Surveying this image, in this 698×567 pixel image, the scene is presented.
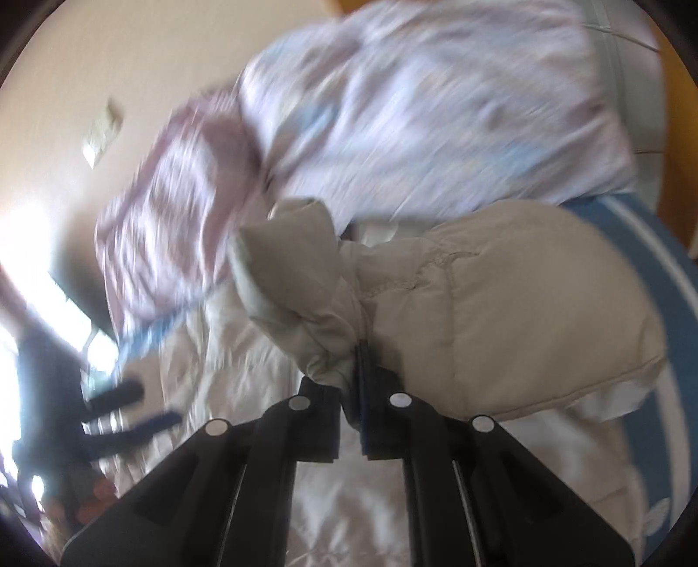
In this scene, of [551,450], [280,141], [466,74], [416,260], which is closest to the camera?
[551,450]

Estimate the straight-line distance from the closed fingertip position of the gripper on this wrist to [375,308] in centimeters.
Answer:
3.8

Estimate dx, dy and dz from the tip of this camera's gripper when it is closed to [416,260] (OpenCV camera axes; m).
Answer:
(0.046, -0.053, 0.052)

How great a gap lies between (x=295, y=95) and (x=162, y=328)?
1.636ft

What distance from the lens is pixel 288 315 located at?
92mm

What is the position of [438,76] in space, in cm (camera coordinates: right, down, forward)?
(9.8, -22.6, 21.4)

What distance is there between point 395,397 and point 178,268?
0.44 m

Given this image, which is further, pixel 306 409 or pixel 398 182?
pixel 398 182

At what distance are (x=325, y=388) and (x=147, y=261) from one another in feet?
1.65

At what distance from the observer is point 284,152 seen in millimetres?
338

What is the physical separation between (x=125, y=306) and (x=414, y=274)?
640 mm

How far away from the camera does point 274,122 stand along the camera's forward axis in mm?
295

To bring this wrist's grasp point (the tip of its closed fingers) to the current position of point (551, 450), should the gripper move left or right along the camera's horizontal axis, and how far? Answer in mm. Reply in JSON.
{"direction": "right", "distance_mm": 112}

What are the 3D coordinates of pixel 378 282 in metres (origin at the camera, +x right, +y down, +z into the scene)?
(0.019, -0.001, 0.172)

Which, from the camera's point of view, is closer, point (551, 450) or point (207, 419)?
point (551, 450)

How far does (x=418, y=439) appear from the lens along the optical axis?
58 mm

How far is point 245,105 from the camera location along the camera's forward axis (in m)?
0.31

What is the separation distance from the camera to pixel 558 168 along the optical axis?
22.9 centimetres

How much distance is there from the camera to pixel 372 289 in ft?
0.56

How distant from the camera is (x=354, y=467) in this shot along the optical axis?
150 millimetres

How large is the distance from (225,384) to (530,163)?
0.43m

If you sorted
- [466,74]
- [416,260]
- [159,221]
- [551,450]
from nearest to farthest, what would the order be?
[551,450] → [416,260] → [466,74] → [159,221]

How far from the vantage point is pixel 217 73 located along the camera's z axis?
325 millimetres

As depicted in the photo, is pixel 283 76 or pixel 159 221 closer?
pixel 283 76

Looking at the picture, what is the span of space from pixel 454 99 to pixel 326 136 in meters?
0.17

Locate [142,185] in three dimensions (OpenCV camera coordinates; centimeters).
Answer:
(-41.1, -19.9, 39.2)

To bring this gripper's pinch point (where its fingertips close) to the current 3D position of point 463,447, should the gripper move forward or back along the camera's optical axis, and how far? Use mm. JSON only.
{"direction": "back", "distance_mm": 71}
